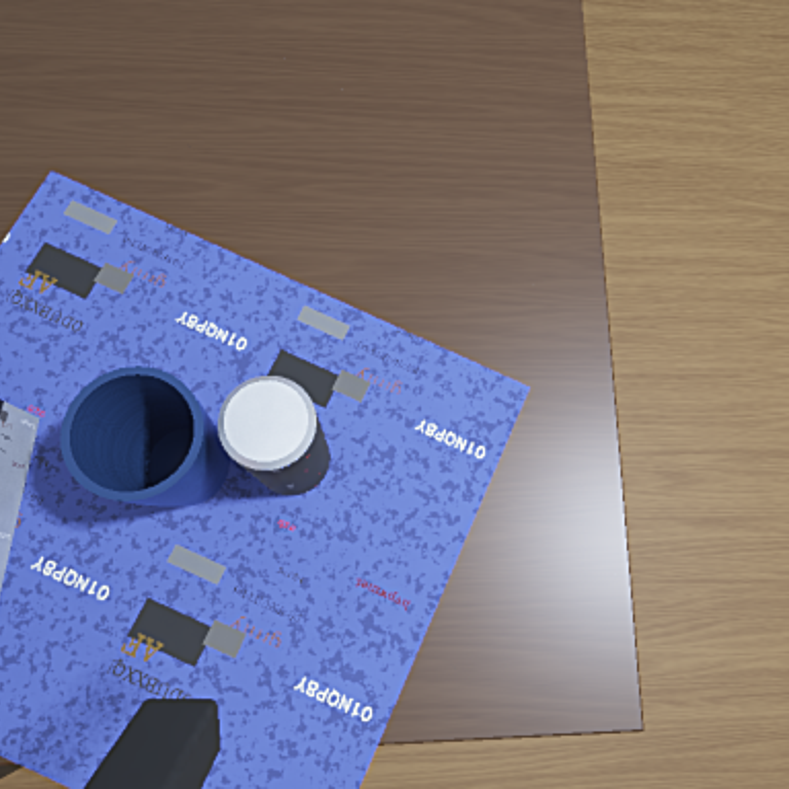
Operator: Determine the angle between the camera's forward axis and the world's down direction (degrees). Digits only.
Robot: 14
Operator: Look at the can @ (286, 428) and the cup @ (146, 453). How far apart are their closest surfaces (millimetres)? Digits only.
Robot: 10
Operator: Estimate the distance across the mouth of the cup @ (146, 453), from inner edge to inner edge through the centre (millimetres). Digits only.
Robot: 66
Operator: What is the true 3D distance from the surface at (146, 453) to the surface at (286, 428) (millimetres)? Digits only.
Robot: 167
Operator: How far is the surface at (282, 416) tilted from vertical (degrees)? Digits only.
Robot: 90
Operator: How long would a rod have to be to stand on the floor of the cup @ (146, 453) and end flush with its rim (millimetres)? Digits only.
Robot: 115
